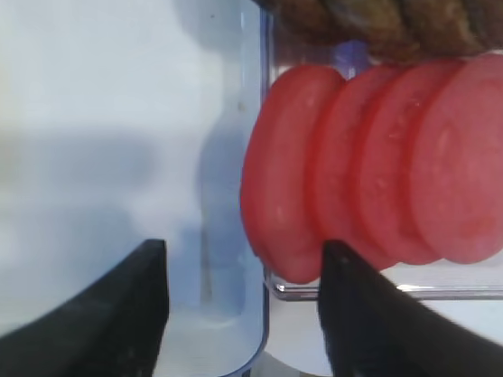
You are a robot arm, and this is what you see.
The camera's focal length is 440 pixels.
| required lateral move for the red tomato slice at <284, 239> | right |
